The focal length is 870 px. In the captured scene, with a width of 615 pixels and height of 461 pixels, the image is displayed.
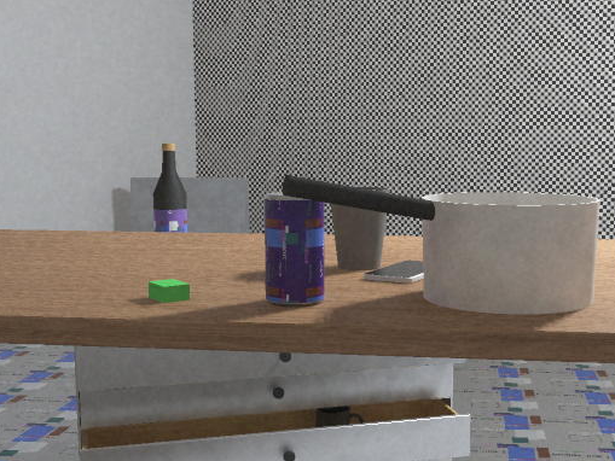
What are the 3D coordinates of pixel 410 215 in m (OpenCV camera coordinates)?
(0.112, -0.016, 0.946)

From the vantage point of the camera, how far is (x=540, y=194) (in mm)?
1066

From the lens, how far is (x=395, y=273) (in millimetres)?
1127

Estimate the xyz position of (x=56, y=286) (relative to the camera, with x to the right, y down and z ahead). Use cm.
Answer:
(-30.9, 6.9, 109.7)

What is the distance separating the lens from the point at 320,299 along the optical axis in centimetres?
96.6

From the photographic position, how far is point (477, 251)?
910 mm

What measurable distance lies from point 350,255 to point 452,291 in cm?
28.4

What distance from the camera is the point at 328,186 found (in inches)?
35.93

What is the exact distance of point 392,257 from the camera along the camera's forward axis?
4.350ft

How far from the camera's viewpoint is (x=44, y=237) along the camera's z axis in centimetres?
161.2

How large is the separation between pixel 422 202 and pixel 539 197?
0.660 ft

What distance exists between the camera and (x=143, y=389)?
2.003 m

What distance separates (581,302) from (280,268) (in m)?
0.328

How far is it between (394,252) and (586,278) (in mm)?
478

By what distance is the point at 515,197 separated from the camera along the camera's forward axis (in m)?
1.080

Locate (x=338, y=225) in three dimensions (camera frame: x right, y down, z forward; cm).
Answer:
(4.3, -0.7, 120.4)

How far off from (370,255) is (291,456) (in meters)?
0.885
